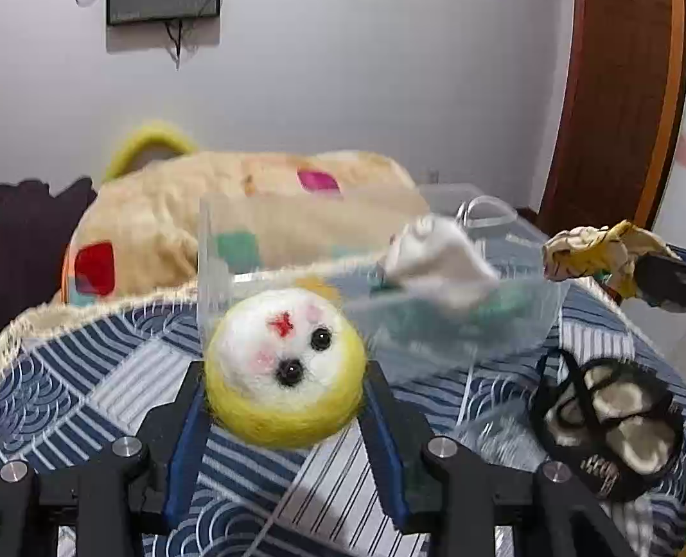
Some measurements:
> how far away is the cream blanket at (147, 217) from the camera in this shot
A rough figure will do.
The cream blanket at (147, 217) sits about 58 centimeters away.
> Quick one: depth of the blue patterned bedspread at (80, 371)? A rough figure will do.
Somewhere near 23 centimeters.
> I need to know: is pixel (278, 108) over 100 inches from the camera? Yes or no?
no
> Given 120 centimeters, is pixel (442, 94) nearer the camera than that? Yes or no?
no
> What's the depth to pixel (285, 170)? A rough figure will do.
77 centimeters or so.
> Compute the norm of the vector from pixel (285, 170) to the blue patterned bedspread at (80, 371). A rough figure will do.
My estimate is 62 centimeters.
